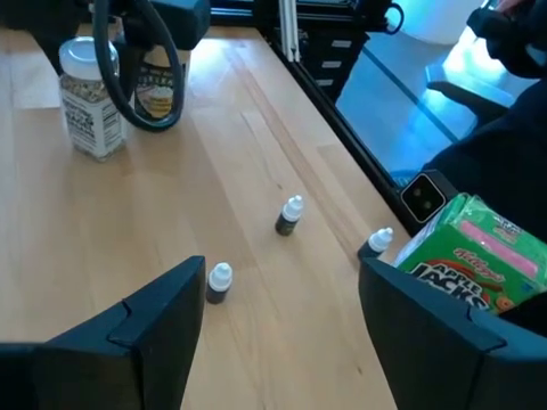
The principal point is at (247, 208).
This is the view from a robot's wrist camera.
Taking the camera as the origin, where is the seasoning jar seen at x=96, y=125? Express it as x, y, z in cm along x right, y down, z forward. (-14.0, -7.7, 34.1)
